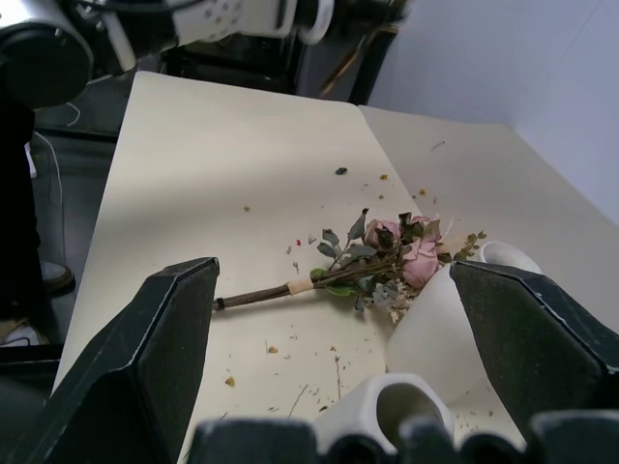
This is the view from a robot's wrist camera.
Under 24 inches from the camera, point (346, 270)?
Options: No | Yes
Yes
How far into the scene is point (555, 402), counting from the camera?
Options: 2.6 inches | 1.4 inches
2.6 inches
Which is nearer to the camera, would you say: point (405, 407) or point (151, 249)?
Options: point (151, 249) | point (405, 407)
point (405, 407)
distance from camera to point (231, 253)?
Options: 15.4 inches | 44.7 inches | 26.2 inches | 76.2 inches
15.4 inches
